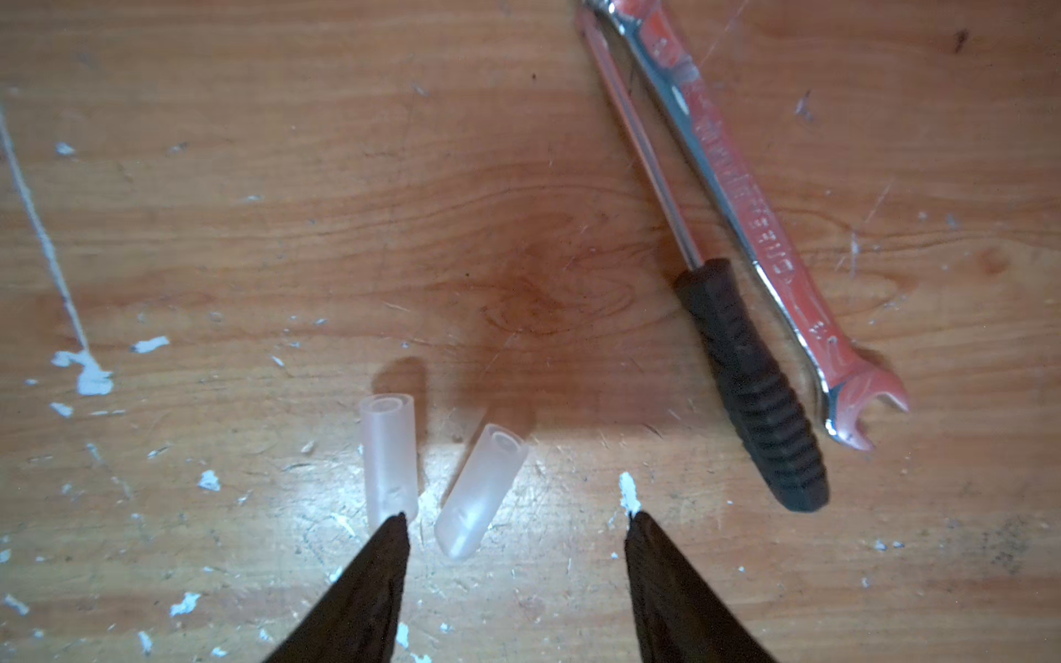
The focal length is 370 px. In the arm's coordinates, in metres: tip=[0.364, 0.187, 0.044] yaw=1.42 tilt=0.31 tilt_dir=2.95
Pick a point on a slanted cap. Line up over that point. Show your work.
Slanted cap: pixel (479, 493)
Where the gripper would land: (513, 478)
Error right in the picture ≈ -0.011 m
Error up in the picture ≈ -0.003 m
Picture right, in the arm's axes = (cos(yaw), sin(yaw)) = (cos(1.42), sin(1.42)) = (0.150, 0.989)
Picture up, in the arm's axes = (-sin(yaw), cos(yaw)) = (-0.989, 0.150)
Move = error right × picture right + error up × picture up = -0.011 × (0.150, 0.989) + (-0.003) × (-0.989, 0.150) = (0.001, -0.011) m
New position = tip + move = (0.364, 0.187) + (0.001, -0.011) = (0.365, 0.176) m
Length of the move = √(0.001² + (-0.011)²) = 0.011 m
Lined up before the move (within 0.02 m)? 0.011 < 0.02, so yes
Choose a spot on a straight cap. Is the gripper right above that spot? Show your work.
Straight cap: pixel (388, 453)
Where the gripper would land: (513, 478)
Error right in the picture ≈ -0.036 m
Error up in the picture ≈ 0.013 m
Picture right, in the arm's axes = (cos(yaw), sin(yaw)) = (cos(1.42), sin(1.42)) = (0.150, 0.989)
Picture up, in the arm's axes = (-sin(yaw), cos(yaw)) = (-0.989, 0.150)
Move = error right × picture right + error up × picture up = -0.036 × (0.150, 0.989) + 0.013 × (-0.989, 0.150) = (-0.018, -0.034) m
New position = tip + move = (0.364, 0.187) + (-0.018, -0.034) = (0.346, 0.153) m
Length of the move = √((-0.018)² + (-0.034)²) = 0.038 m
Lined up (within 0.02 m)? 0.038 ≥ 0.02, so no
